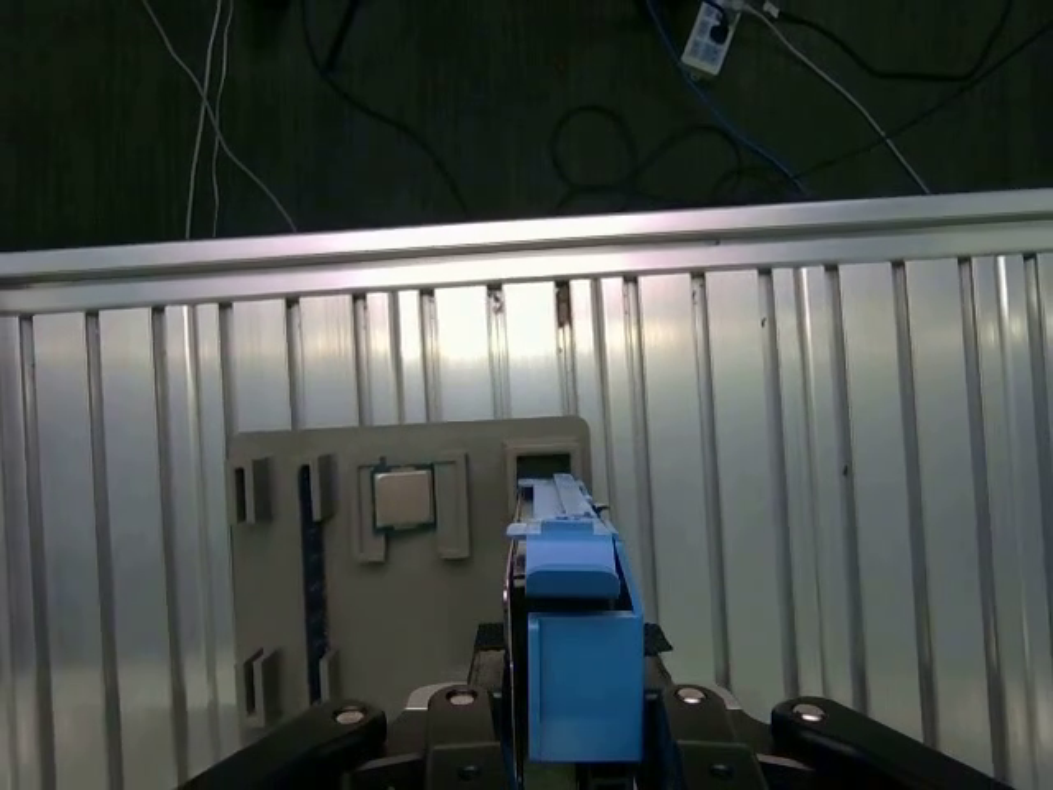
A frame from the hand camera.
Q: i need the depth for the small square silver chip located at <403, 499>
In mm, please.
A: 365 millimeters
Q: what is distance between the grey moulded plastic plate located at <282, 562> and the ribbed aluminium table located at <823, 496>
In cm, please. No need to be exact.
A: 32 centimeters
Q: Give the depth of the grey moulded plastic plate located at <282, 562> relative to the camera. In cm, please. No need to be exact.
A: 37 centimeters
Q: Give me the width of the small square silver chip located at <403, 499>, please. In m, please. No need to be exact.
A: 0.03 meters
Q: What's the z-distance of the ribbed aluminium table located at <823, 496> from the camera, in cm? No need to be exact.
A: 38 centimeters
